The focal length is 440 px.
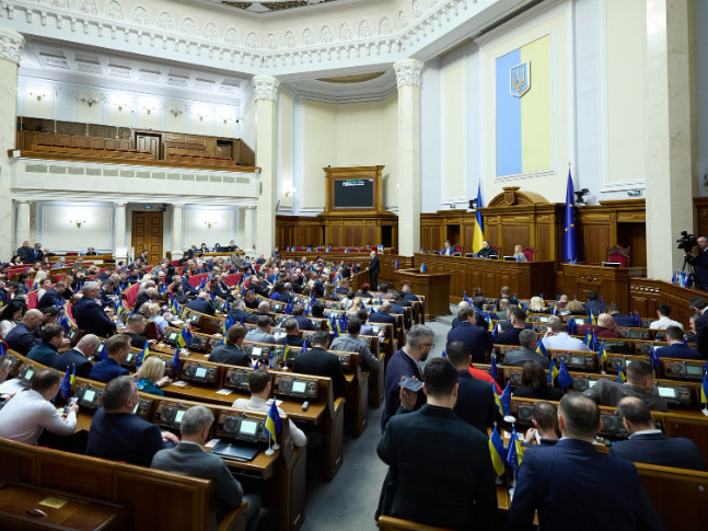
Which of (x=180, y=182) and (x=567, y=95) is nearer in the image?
(x=567, y=95)

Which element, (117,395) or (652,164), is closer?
(117,395)

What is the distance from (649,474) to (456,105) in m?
15.0

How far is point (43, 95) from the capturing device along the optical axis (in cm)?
1818

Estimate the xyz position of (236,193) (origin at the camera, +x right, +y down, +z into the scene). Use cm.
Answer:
(-461, -285, 1752)

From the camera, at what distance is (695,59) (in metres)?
7.78

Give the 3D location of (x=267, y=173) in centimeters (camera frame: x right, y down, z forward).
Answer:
(-347, -371, 1785)

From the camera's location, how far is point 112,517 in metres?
2.12

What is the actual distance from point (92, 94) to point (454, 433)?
22135mm

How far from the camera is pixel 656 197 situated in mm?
8099

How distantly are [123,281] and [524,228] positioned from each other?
1032 centimetres

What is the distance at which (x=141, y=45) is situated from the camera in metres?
16.0

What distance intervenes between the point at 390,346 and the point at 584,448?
4526 mm

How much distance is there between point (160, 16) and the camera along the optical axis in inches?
642

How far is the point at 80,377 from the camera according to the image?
13.1 ft

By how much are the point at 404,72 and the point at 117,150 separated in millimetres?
11757

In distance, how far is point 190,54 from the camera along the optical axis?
1682cm

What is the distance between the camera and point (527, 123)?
1277cm

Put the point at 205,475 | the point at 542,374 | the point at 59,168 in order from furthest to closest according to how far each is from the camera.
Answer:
the point at 59,168 → the point at 542,374 → the point at 205,475

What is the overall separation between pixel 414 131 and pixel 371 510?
14.4 m

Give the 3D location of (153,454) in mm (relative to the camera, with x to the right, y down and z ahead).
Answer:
(-1161, 1099, 2588)

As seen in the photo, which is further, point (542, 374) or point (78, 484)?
point (542, 374)

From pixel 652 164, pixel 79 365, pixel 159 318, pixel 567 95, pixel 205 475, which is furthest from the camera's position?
pixel 567 95
